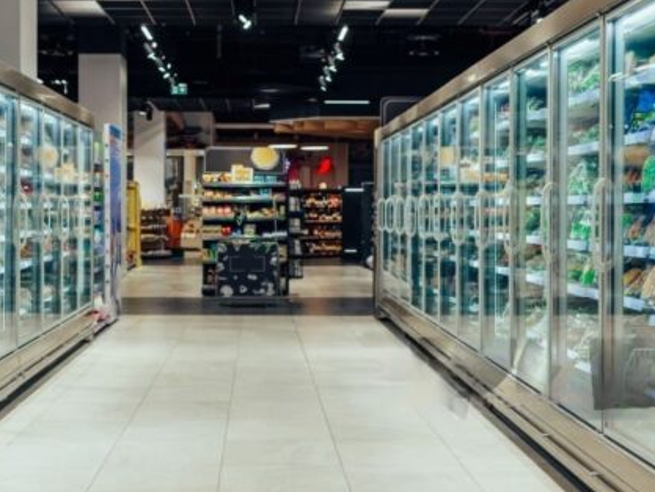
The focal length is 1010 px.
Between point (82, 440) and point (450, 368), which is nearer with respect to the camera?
point (82, 440)

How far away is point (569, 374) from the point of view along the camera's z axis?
16.8ft

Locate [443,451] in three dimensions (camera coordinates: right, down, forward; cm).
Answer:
(61, 108, 532)

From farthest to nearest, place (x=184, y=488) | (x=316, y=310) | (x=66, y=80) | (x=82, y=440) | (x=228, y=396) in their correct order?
(x=66, y=80), (x=316, y=310), (x=228, y=396), (x=82, y=440), (x=184, y=488)

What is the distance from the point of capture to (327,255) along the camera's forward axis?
2872 cm

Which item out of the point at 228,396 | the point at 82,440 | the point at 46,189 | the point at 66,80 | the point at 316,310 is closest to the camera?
the point at 82,440

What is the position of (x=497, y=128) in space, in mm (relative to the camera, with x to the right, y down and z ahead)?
(1135, -790, 6850)

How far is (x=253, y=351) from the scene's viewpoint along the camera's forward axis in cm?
934

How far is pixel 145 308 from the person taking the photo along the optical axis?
1337 cm

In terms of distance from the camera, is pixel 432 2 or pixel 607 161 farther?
pixel 432 2

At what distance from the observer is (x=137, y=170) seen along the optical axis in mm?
27086

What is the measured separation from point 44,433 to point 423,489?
2.32m

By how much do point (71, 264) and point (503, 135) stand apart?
15.8 feet

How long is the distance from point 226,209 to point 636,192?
10.8 meters

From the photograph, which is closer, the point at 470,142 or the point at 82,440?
the point at 82,440

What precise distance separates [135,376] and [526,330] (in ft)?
10.5

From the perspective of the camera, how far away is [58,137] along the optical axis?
29.0ft

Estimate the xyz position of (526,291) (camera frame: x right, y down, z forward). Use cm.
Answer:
(117, 27, 599)

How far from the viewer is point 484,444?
5525 mm

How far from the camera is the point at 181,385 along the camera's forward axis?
24.0 ft

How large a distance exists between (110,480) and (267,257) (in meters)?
9.61

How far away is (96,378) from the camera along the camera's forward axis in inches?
301

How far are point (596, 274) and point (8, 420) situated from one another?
3.53 metres
